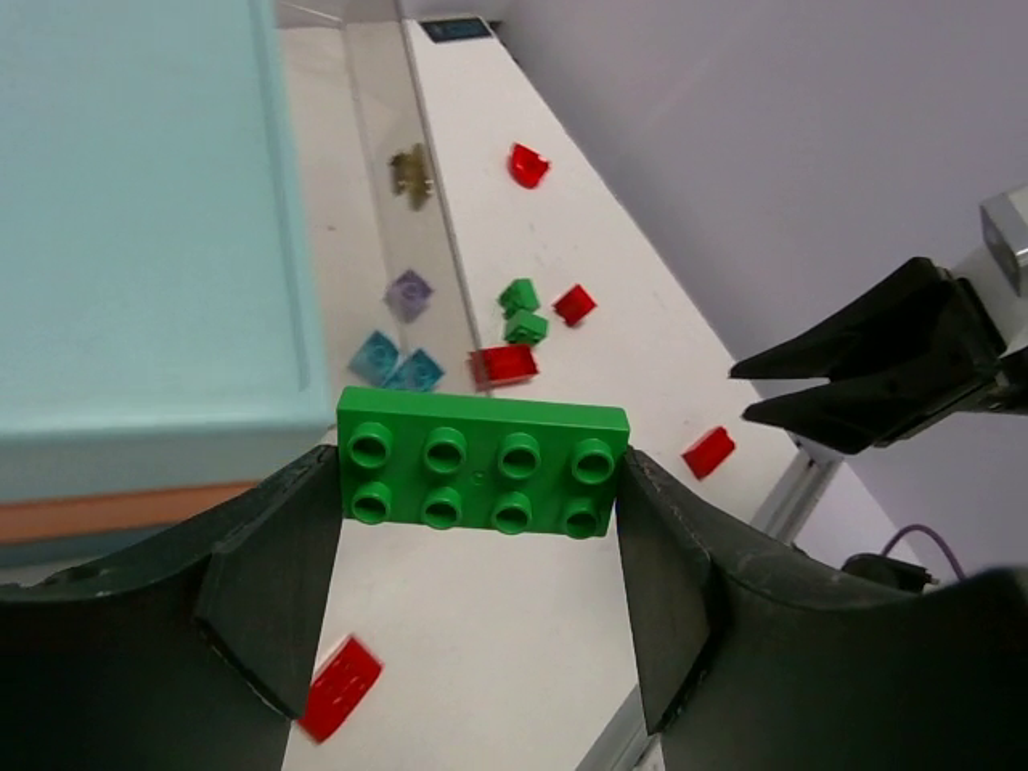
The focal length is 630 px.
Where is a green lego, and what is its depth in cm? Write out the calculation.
Position in the image: (440, 461)
Edges: (340, 453), (616, 475)
Size in pixels = √((616 − 340)² + (475 − 453)²) = 277 px
Actual size ≈ 6.0 cm
Depth = focal length × actual size / size in pixels = 630 × 6.0 / 277 = 13.6 cm
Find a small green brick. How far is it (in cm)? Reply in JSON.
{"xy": [519, 296], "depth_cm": 60.7}
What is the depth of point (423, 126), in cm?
34.1
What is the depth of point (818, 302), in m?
0.756
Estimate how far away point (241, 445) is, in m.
0.237
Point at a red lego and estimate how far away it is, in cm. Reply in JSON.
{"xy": [350, 673], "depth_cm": 41.3}
